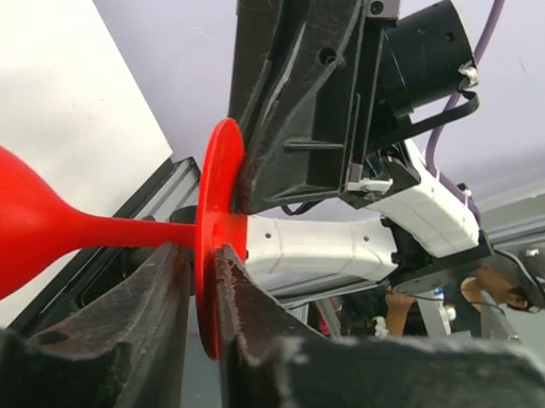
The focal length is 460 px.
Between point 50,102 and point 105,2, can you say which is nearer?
point 50,102

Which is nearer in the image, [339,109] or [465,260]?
[339,109]

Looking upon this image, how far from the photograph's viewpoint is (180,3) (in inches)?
27.67

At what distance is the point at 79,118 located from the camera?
55.8cm

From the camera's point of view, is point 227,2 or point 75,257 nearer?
point 75,257

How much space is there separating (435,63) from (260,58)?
0.439 feet

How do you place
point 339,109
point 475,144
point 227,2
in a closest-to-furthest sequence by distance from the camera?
point 339,109 < point 227,2 < point 475,144

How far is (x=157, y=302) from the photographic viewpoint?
0.093 meters

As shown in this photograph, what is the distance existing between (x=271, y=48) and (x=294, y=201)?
71mm

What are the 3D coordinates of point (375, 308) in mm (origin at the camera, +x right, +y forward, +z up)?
(319, 1515, -329)

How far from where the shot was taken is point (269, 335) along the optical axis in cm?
7.8

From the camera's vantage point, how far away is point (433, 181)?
438 millimetres

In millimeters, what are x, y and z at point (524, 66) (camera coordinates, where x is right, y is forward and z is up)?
(364, 719, 201)

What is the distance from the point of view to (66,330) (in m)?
0.074

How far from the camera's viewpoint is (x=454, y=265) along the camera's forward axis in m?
0.526

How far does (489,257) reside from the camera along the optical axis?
0.515 m

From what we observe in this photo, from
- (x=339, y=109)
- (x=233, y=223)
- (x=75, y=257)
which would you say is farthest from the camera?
(x=75, y=257)

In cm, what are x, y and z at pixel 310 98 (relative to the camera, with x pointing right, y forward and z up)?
(1.6, 20.2, 4.5)

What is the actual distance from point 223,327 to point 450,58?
26.3 centimetres

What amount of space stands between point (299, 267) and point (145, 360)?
1.496 ft

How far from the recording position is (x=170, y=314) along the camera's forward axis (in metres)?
0.105

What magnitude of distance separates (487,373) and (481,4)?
2.476ft

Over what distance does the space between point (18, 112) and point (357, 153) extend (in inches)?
15.30
